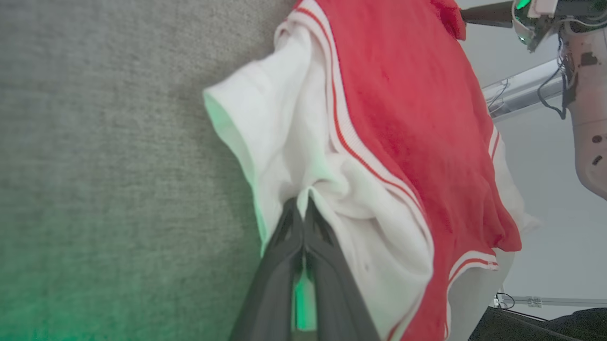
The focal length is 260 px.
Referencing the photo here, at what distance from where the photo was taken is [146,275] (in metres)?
0.073

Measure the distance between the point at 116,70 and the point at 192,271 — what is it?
0.064m

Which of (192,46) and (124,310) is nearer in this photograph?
(124,310)

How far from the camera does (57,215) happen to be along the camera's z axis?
6.2 cm

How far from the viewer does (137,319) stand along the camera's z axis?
0.228 ft

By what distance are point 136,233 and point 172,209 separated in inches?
0.46

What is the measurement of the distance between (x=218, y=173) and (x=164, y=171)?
0.018 metres

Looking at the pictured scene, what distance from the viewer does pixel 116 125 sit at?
0.242 feet

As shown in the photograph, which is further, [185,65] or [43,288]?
[185,65]

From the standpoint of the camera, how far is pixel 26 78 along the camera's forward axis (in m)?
0.061

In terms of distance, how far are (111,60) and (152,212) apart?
0.149 feet

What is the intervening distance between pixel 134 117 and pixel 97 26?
27 mm

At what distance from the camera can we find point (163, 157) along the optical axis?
82 millimetres

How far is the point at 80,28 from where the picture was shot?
7.1 cm

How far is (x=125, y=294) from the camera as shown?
0.069m

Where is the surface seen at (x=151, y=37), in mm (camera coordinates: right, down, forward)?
(-49, -43, 85)

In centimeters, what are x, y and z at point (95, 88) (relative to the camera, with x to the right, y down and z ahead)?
(-5.7, -2.2, 7.1)

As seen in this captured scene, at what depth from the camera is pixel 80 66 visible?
0.069 m

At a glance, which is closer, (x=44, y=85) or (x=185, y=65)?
(x=44, y=85)

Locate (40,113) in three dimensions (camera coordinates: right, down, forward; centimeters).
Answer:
(-6.3, -1.4, 6.2)

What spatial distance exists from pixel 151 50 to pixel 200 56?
0.65 inches
